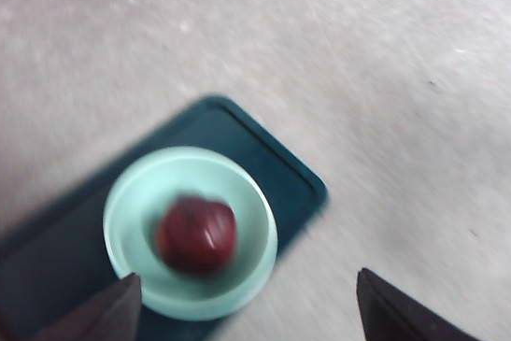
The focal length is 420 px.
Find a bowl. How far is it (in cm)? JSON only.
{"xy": [170, 173], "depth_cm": 33.7}
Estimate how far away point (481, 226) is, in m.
0.443
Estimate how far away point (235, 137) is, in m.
0.417
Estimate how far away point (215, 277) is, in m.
0.327
